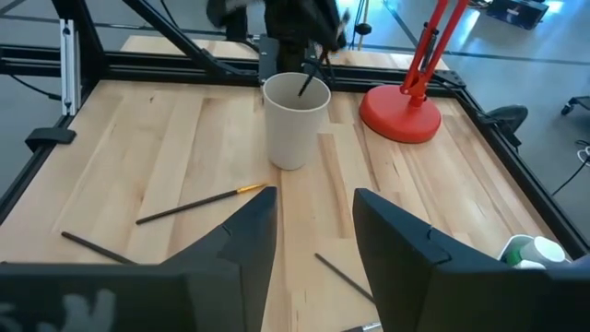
- What distance separates the surface at <218, 75> from the camera in m? Format: JSON
- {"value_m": 0.57}
- Assess if the surface at <239, 101> is at a larger distance from the camera than the surface at <356, 182>. Format: JSON
- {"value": true}
- Work out how far the surface at <218, 75> is from the surface at <550, 94>. [m] Format: JSON
- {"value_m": 2.94}
- Which sits further from the lens, the surface at <36, 42> or the surface at <558, 63>? Format: JSON
- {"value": "surface at <558, 63>"}
- How much distance separates the camera from the surface at <509, 88> in m? Format: JSON
- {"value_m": 2.42}
